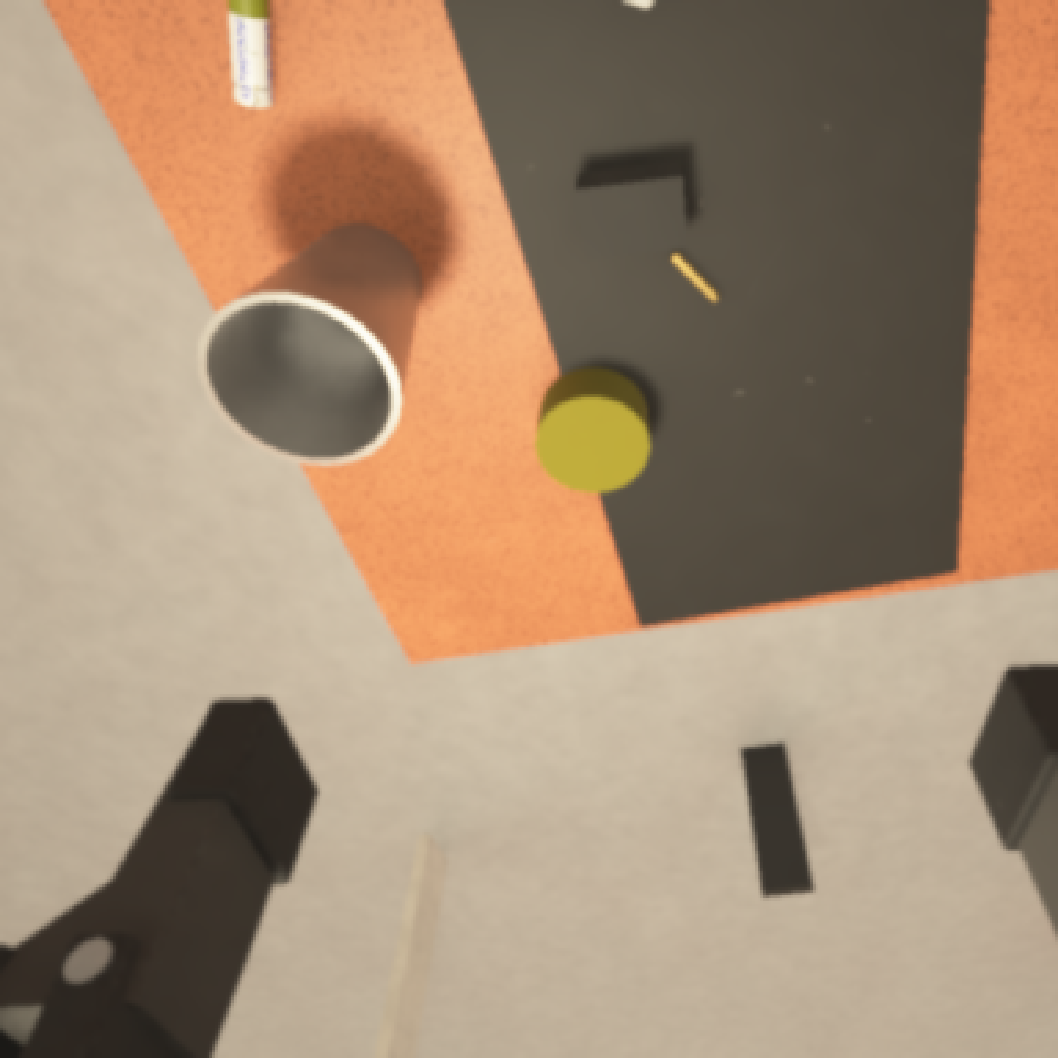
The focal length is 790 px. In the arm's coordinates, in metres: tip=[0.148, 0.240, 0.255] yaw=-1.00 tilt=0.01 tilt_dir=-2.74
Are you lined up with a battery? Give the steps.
Battery: pixel (252, 53)
Spot straight below the gripper: (623, 191)
Offset right in the picture ≈ -0.145 m
Offset up in the picture ≈ 0.053 m
Picture right, in the arm's axes = (cos(yaw), sin(yaw)) = (cos(-1.00), sin(-1.00)) = (0.540, -0.841)
Picture up, in the arm's axes = (-sin(yaw), cos(yaw)) = (0.841, 0.540)
Move = offset right × picture right + offset up × picture up = -0.145 × (0.540, -0.841) + 0.053 × (0.841, 0.540) = (-0.034, 0.151) m
Target = tip + move = (0.148, 0.240) + (-0.034, 0.151) = (0.114, 0.391) m
Distance to move = √((-0.034)² + 0.151²) = 0.155 m
Lined up (within 0.02 m)? 0.155 ≥ 0.02, so no
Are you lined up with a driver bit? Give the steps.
Driver bit: pixel (695, 276)
Spot straight below the gripper: (623, 191)
Offset right in the picture ≈ 0.034 m
Offset up in the picture ≈ -0.047 m
Picture right, in the arm's axes = (cos(yaw), sin(yaw)) = (cos(-1.00), sin(-1.00)) = (0.540, -0.841)
Picture up, in the arm's axes = (-sin(yaw), cos(yaw)) = (0.841, 0.540)
Move = offset right × picture right + offset up × picture up = 0.034 × (0.540, -0.841) + (-0.047) × (0.841, 0.540) = (-0.021, -0.054) m
Target = tip + move = (0.148, 0.240) + (-0.021, -0.054) = (0.127, 0.186) m
Distance to move = √((-0.021)² + (-0.054)²) = 0.058 m
Lined up (within 0.02 m)? 0.058 ≥ 0.02, so no
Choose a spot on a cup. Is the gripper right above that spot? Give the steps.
Cup: pixel (315, 359)
Spot straight below the gripper: (623, 191)
Offset right in the picture ≈ -0.145 m
Offset up in the picture ≈ -0.064 m
Picture right, in the arm's axes = (cos(yaw), sin(yaw)) = (cos(-1.00), sin(-1.00)) = (0.540, -0.841)
Picture up, in the arm's axes = (-sin(yaw), cos(yaw)) = (0.841, 0.540)
Move = offset right × picture right + offset up × picture up = -0.145 × (0.540, -0.841) + (-0.064) × (0.841, 0.540) = (-0.132, 0.087) m
Target = tip + move = (0.148, 0.240) + (-0.132, 0.087) = (0.016, 0.327) m
Distance to move = √((-0.132)² + 0.087²) = 0.158 m
Lined up (within 0.02 m)? 0.158 ≥ 0.02, so no
